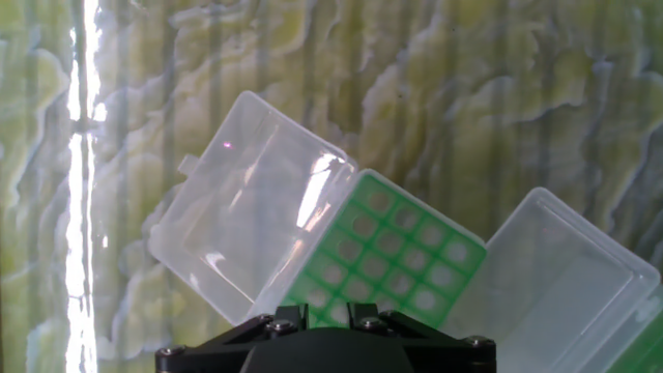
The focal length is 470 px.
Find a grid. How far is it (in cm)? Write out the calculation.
Pixel: (395, 259)
Opposite edges: (324, 236), (446, 314)
Size in the image = √((446 − 324)² + (314 − 236)²) = 145 px
Physical size ≈ 8.3 cm
Depth = focal length × physical size / size in the image = 470 × 8.3 / 145 = 26.9 cm
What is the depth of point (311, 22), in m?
0.39
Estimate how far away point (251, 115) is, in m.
0.40
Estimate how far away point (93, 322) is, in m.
0.41
